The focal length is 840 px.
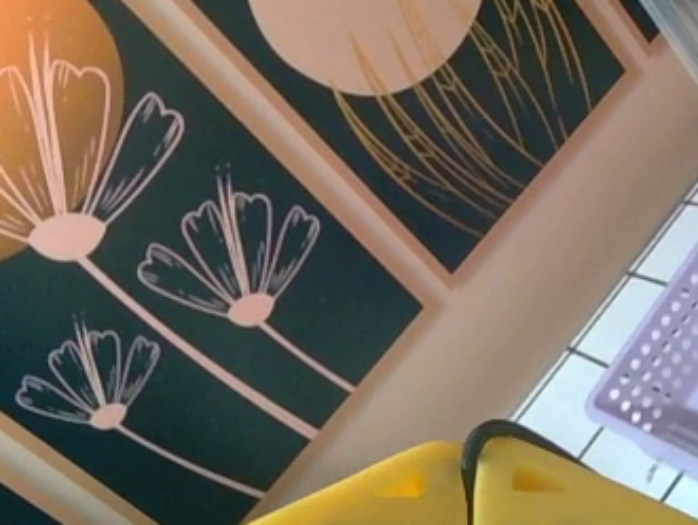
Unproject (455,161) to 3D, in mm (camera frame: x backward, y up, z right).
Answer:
(-838, 102, 108)

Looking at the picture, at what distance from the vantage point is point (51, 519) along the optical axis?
2.487 ft

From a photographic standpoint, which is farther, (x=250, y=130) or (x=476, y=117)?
(x=476, y=117)

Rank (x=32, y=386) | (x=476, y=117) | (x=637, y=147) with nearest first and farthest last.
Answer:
1. (x=32, y=386)
2. (x=476, y=117)
3. (x=637, y=147)

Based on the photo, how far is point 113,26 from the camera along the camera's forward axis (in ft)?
2.303

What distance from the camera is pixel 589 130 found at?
887 mm

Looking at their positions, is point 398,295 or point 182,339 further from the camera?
point 398,295

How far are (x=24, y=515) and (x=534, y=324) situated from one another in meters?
0.502

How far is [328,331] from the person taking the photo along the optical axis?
0.818 metres

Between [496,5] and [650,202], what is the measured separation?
0.290 m

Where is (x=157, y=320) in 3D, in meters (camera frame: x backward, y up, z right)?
(-0.760, -0.049, -0.164)

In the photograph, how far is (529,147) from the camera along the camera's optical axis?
865 millimetres

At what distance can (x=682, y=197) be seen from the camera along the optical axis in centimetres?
84.8

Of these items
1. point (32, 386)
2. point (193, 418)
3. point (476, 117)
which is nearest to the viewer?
point (32, 386)

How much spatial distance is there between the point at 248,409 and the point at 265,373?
0.117ft

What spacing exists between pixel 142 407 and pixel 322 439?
6.79 inches

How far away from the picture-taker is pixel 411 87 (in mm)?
807

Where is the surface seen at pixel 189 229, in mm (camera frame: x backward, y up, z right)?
(-755, 30, -138)

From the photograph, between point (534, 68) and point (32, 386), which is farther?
point (534, 68)

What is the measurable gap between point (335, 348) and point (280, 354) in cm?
5.4

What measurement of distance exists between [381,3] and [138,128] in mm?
253

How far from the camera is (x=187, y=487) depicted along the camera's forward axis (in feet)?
2.606

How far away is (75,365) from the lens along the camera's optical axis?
741 mm
